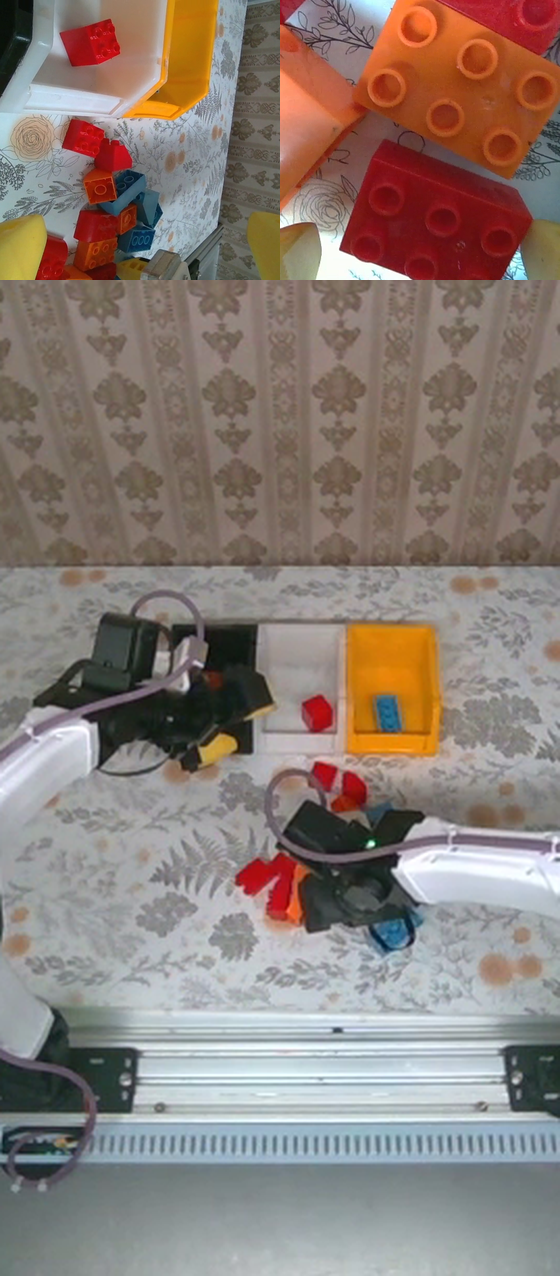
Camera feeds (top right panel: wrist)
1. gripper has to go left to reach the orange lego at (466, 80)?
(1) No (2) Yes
1
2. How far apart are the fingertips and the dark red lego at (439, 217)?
13 mm.
